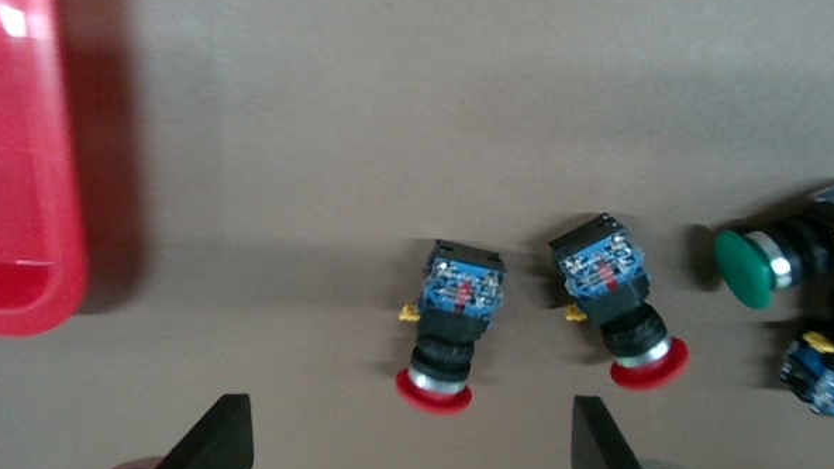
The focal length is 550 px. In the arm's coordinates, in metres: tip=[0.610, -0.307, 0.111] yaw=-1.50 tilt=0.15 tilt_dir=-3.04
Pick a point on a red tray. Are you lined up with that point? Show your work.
Red tray: pixel (30, 272)
Going straight down, the gripper lands at: (423, 313)
Offset right in the image ~ -0.192 m
Offset up in the image ~ 0.018 m
Image right, in the arm's axes = (cos(yaw), sin(yaw)) = (cos(-1.50), sin(-1.50)) = (0.071, -0.997)
Image up, in the arm's axes = (-sin(yaw), cos(yaw)) = (0.997, 0.071)
Move = offset right * image right + offset up * image up = -0.192 * (0.071, -0.997) + 0.018 * (0.997, 0.071) = (0.004, 0.193) m
Target = tip + move = (0.610, -0.307) + (0.004, 0.193) = (0.614, -0.114) m
Length of the move = sqrt(0.004**2 + 0.193**2) = 0.193 m
Lined up (within 0.02 m)? 0.193 >= 0.02, so no
